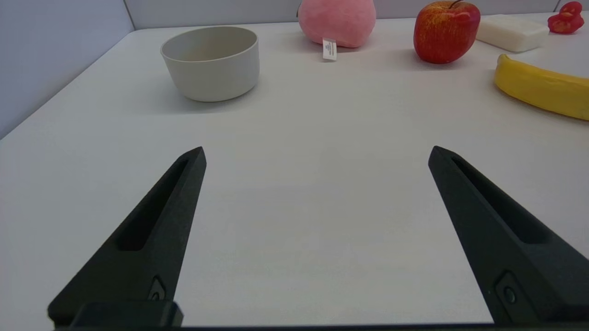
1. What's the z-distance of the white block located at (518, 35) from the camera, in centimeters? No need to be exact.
About 41 centimeters from the camera.
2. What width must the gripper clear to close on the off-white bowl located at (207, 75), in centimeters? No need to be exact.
I'd put it at 10 centimeters.
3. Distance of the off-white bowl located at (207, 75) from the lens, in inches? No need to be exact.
The camera is 12 inches from the off-white bowl located at (207, 75).
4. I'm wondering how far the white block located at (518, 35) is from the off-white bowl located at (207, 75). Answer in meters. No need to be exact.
Somewhere around 0.43 meters.
